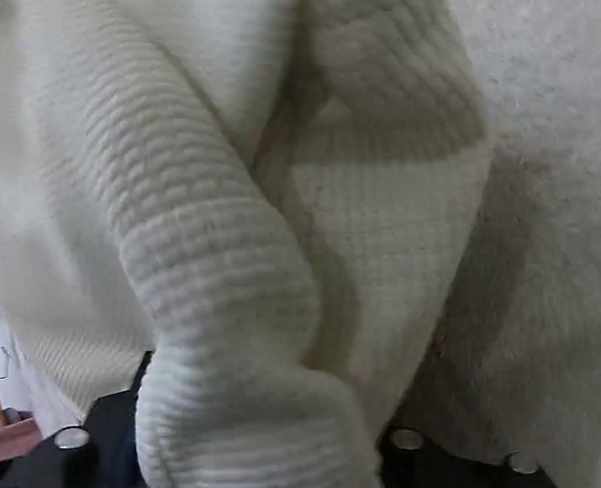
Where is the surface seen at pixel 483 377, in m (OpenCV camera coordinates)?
(0.081, 0.055, 0.155)

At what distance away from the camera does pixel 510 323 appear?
14.4cm

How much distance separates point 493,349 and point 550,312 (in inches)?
1.16

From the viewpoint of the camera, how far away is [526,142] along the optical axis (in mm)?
128

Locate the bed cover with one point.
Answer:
(598, 94)

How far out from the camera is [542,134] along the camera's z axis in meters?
0.123

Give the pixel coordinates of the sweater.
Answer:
[167,161]

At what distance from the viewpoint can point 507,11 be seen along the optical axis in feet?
0.386

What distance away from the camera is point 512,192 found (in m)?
0.136

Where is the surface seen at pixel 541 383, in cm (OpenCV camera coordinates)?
(10.2, 5.4, 13.7)

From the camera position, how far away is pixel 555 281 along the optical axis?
0.130 m

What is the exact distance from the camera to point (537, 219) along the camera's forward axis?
0.430 feet

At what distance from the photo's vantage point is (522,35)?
4.61 inches

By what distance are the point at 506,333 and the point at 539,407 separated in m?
0.038
